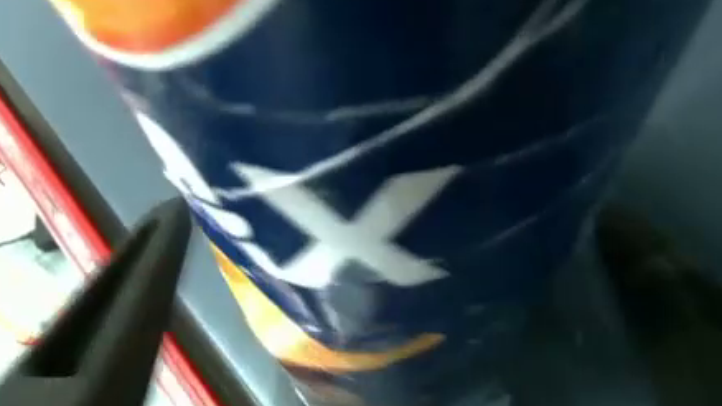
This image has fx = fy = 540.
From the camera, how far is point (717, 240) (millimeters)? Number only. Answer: 183
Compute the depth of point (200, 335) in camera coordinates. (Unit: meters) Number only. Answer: 0.185
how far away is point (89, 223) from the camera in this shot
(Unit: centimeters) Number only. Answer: 21.1
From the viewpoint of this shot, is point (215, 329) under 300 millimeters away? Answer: yep
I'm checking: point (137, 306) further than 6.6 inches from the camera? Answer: nope
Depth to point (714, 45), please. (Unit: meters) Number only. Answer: 0.223
